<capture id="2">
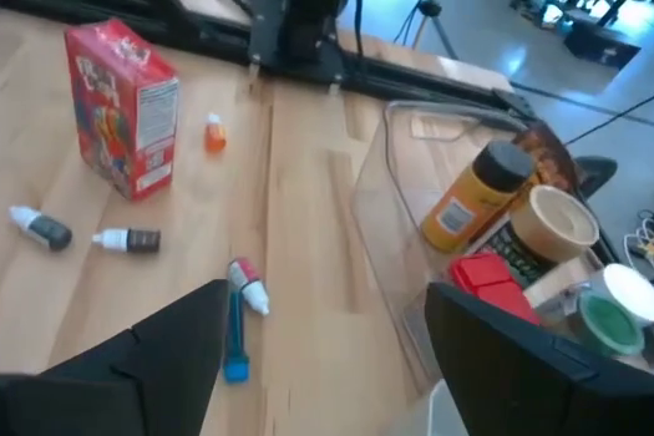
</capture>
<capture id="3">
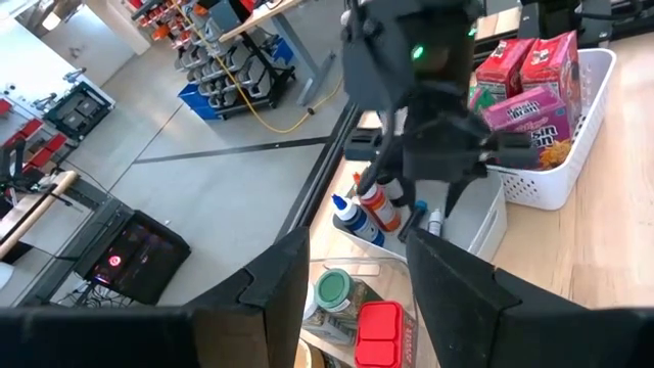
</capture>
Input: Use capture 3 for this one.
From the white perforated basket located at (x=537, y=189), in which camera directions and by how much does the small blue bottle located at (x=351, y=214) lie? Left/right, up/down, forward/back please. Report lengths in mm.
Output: Left by 205 millimetres, down by 33 millimetres and forward by 69 millimetres.
